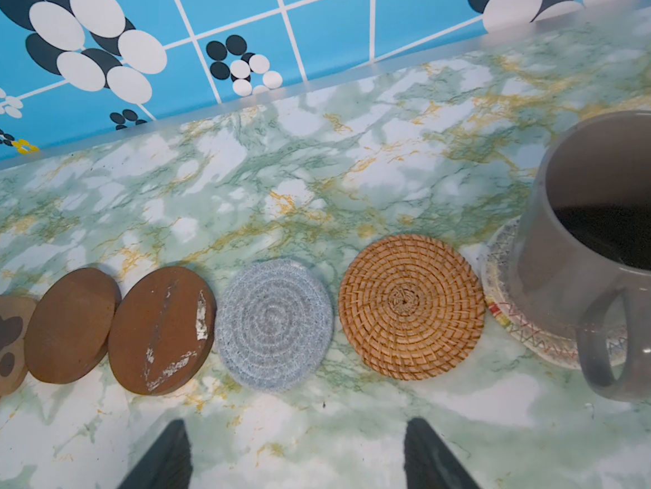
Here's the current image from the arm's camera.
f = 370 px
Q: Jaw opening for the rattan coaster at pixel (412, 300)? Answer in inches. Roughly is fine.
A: About 4 inches.
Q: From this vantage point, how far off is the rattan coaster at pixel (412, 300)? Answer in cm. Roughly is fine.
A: About 29 centimetres.
